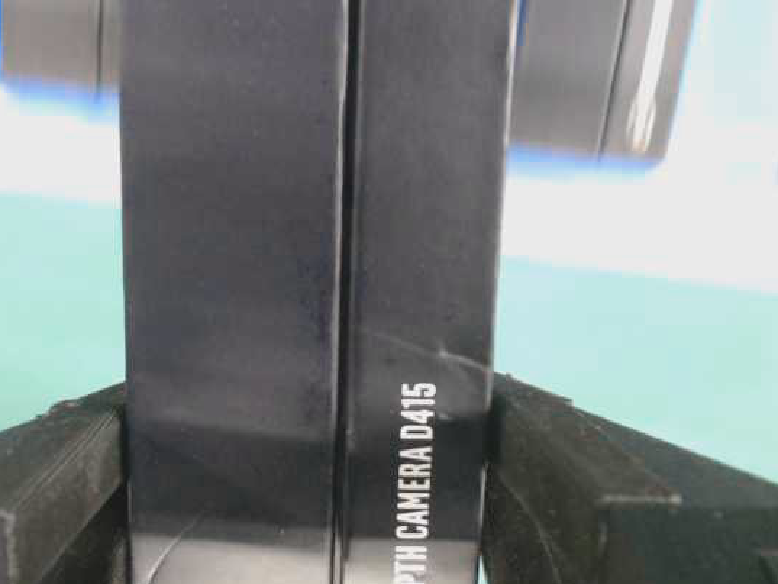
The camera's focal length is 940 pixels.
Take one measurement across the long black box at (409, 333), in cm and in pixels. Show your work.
Real size ≈ 1.8 cm
Edge pixels: (346, 331), (491, 336)
Apparent size = √((491 - 346)² + (336 - 331)²) = 145 px
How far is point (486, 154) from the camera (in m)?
0.108
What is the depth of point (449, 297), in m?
0.115
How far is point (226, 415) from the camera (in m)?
0.120
